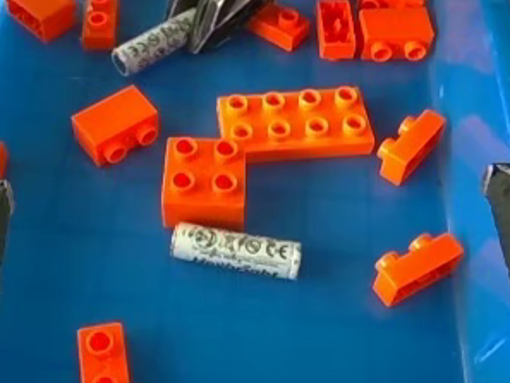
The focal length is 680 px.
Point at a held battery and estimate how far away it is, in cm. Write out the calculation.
Pixel: (151, 50)
Edge pixels: (117, 65), (189, 25)
Size in pixels = √((189 − 117)² + (65 − 25)²) = 82 px
True size ≈ 3.7 cm
Depth = focal length × true size ÷ size in pixels = 680 × 3.7 ÷ 82 = 30.7 cm
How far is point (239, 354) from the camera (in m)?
0.223
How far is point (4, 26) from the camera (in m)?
0.309
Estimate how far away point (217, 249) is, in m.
0.233
